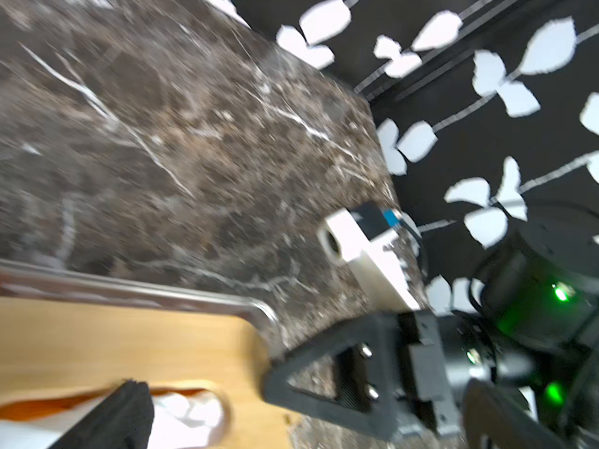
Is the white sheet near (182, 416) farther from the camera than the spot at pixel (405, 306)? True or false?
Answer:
False
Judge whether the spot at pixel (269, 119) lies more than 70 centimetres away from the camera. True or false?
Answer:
False
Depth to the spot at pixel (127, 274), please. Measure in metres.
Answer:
0.26 metres
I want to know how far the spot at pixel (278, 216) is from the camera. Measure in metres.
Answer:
0.41 metres
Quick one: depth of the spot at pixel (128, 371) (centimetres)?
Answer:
16 centimetres
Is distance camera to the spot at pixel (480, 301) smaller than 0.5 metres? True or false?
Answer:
True
